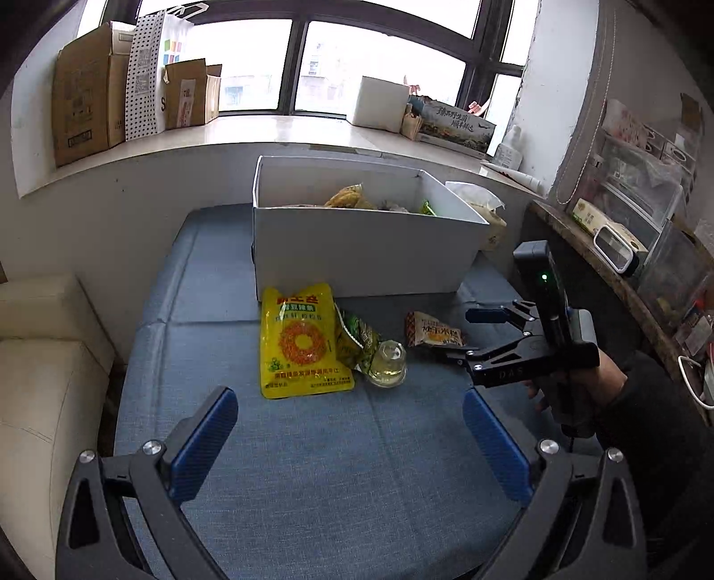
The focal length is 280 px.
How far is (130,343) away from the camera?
64.5 centimetres

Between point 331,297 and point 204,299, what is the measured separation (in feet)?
0.510

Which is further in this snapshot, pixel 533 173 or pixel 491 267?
pixel 533 173

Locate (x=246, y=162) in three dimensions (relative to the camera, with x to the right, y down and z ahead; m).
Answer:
(-0.192, -0.269, 0.423)

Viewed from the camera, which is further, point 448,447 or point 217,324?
point 217,324

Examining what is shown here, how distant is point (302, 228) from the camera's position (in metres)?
0.257

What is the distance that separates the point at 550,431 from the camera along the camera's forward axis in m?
0.243

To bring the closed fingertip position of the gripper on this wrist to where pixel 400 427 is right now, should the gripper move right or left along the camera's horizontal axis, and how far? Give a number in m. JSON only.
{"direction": "right", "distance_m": 0.045}

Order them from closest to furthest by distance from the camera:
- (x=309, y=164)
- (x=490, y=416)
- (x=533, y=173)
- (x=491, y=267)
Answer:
(x=490, y=416), (x=309, y=164), (x=491, y=267), (x=533, y=173)

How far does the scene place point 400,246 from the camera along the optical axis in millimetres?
305

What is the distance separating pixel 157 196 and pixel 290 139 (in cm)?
28.5

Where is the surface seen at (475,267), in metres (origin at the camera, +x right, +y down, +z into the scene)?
(0.227, -0.078, 0.467)

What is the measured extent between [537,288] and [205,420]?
9.07 inches

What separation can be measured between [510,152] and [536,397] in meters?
0.780

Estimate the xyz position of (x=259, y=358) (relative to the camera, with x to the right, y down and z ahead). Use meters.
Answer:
(-0.092, 0.049, 0.259)

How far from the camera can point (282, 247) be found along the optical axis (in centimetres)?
26.6

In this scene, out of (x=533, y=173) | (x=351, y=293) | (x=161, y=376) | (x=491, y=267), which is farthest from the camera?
(x=533, y=173)

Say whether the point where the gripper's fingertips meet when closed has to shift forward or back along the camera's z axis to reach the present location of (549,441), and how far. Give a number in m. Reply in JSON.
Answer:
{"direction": "back", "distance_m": 0.066}

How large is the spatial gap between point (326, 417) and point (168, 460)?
0.180 m

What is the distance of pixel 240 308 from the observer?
0.298 meters

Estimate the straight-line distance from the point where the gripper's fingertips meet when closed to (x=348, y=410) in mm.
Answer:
122

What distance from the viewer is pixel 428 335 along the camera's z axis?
295 mm

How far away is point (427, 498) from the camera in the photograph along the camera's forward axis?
186 millimetres

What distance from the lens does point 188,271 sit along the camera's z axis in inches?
12.76

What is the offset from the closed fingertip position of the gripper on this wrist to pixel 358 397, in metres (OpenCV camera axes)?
(0.006, 0.048, 0.119)

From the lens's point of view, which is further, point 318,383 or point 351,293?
point 351,293

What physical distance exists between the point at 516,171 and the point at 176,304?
911 mm
